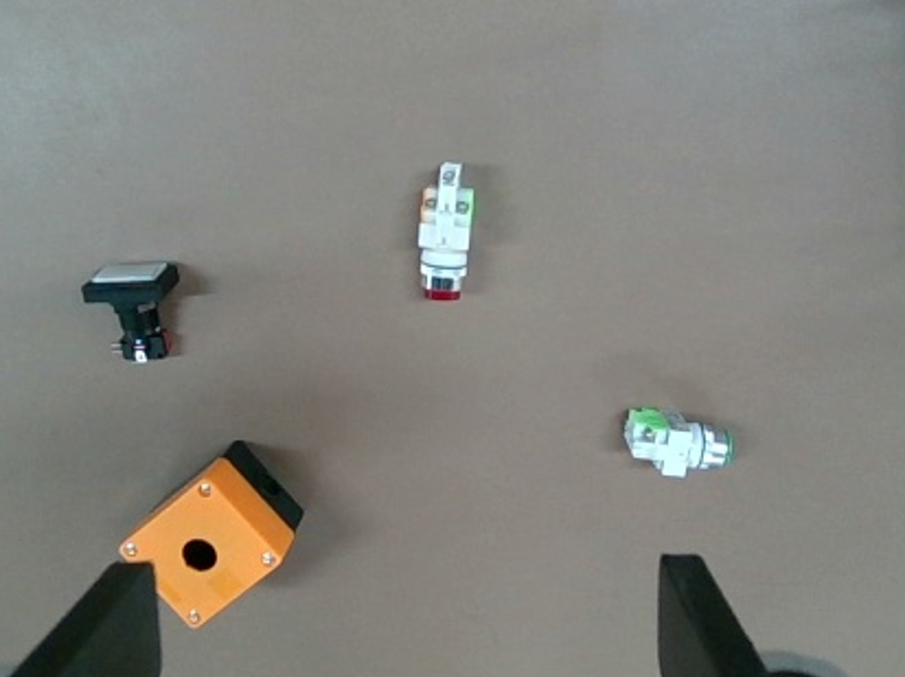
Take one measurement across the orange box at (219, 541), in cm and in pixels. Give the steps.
Actual size ≈ 7.3 cm
Edge pixels: (177, 493), (255, 582)
Size in the image = √((255 − 177)² + (582 − 493)²) = 118 px
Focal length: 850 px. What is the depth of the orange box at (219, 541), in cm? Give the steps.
Depth = focal length × actual size / size in the image = 850 × 7.3 / 118 = 52.6 cm
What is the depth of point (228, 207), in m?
0.542
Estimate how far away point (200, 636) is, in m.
0.600
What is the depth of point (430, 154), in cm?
52.8
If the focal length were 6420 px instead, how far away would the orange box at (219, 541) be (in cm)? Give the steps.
Depth = focal length × actual size / size in the image = 6420 × 7.3 / 118 = 397.2 cm
